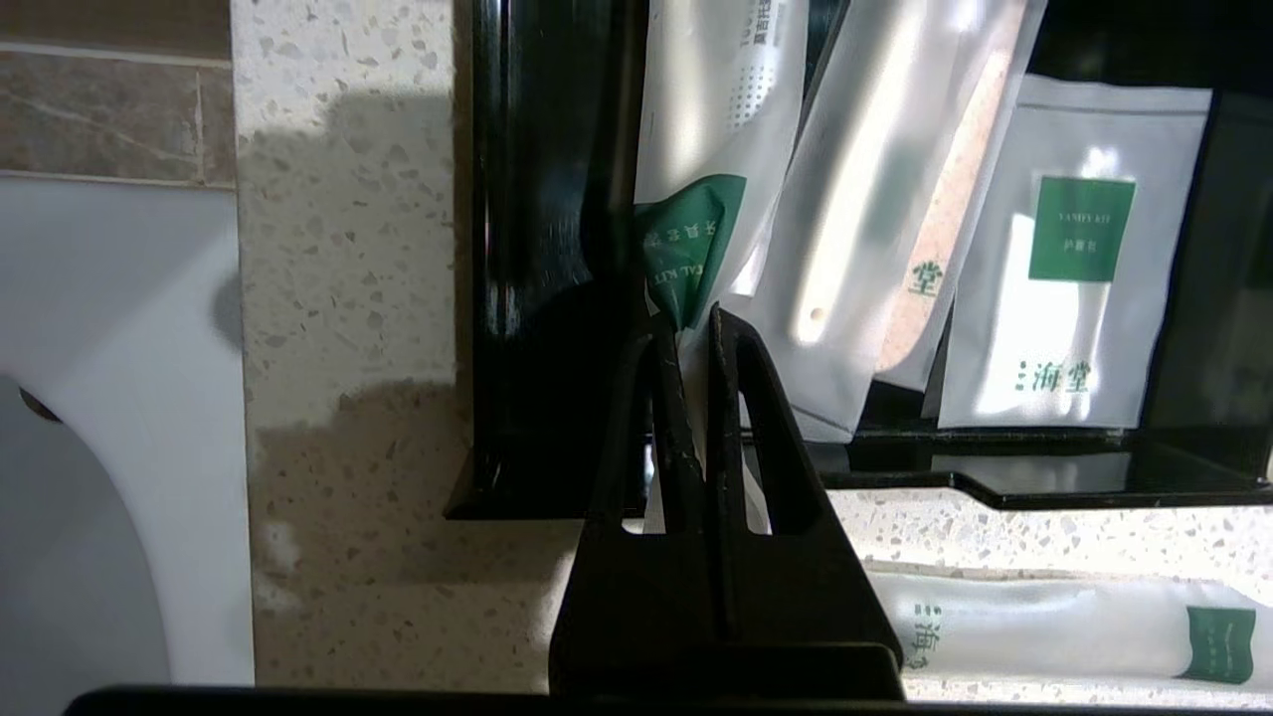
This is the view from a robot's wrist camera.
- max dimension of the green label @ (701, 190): 3 centimetres.
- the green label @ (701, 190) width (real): 2 centimetres.
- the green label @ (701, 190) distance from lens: 15 centimetres.
